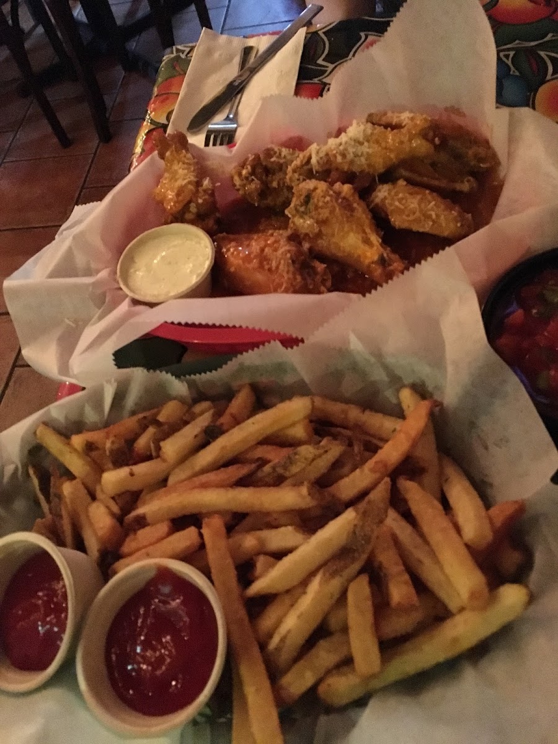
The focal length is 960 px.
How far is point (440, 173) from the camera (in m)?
0.552
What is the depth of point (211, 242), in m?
0.549
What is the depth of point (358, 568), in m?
0.398
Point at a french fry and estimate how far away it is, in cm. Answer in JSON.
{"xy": [429, 646], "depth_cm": 38.2}
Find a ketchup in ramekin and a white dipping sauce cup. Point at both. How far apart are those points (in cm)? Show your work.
Ketchup in ramekin: pixel (161, 646), depth ≈ 38.5 cm
White dipping sauce cup: pixel (98, 643), depth ≈ 39.1 cm
Gap across the image ≈ 2.7 cm
Depth gap = 39.1 − 38.5 = 0.6 cm
Straight-line distance = √(gap across the image² + depth gap²) = √(2.7² + 0.6²) = 2.8 cm
